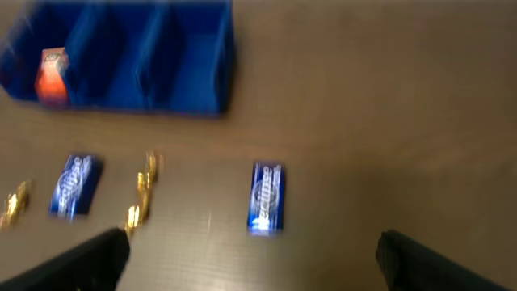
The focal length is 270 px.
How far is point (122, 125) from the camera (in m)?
0.382
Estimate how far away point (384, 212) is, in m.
0.311
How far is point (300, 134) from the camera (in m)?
0.359
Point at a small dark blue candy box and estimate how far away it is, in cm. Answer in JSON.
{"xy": [77, 181], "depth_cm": 32.3}
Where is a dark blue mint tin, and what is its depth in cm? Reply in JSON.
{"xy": [268, 183], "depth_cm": 30.7}
